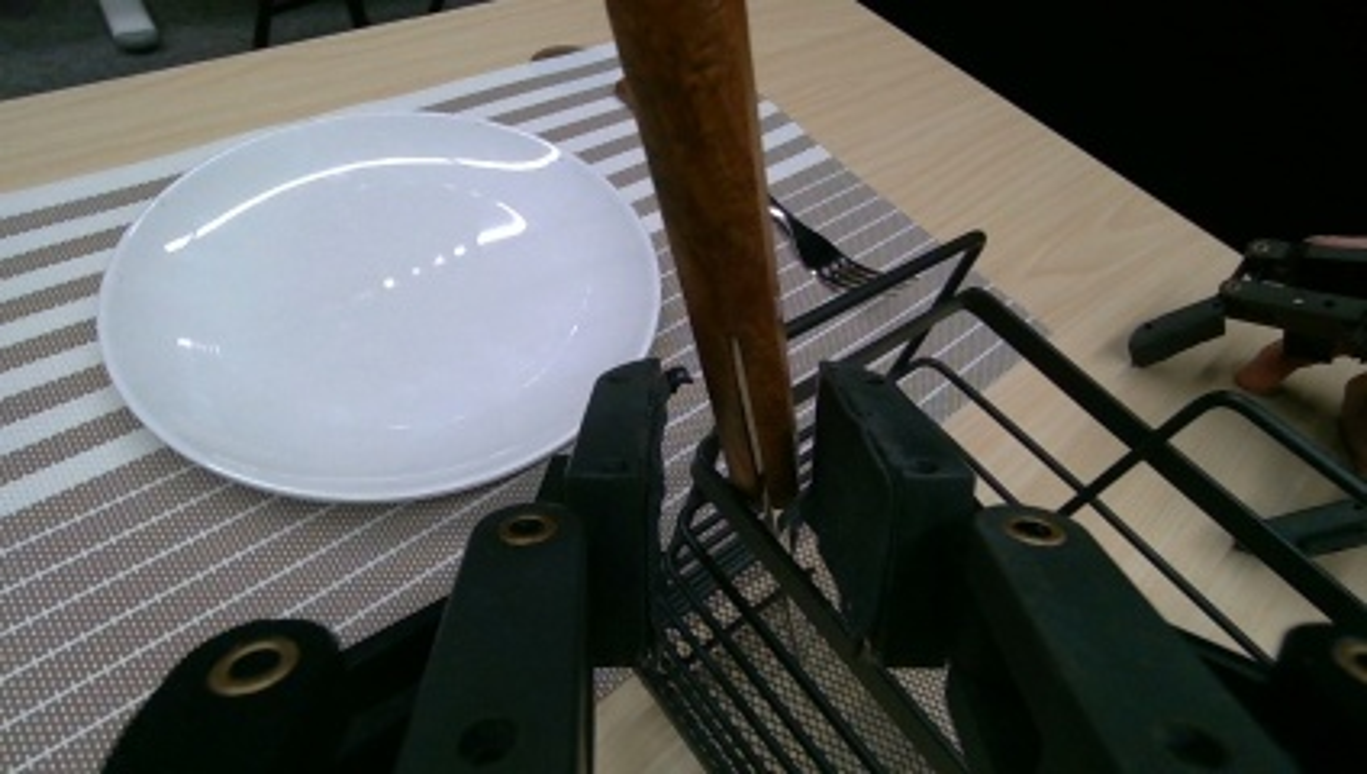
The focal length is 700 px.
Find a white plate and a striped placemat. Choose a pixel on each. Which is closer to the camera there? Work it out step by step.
White plate: at (382, 285), depth ≈ 28.3 cm
Striped placemat: at (153, 556), depth ≈ 21.3 cm
Comparison: 21.3 < 28.3
Closer to the camera: striped placemat
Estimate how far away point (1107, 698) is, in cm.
5.0
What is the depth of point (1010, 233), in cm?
37.9
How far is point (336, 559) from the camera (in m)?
0.222
